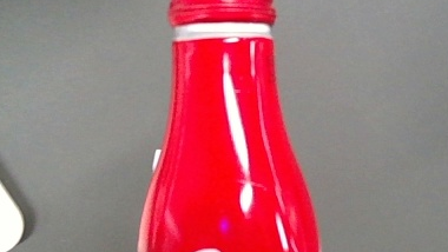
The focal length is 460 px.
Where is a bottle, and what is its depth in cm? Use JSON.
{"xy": [229, 245], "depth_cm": 10.2}
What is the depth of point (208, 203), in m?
0.103
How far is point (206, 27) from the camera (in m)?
0.107
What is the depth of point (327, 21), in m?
0.484
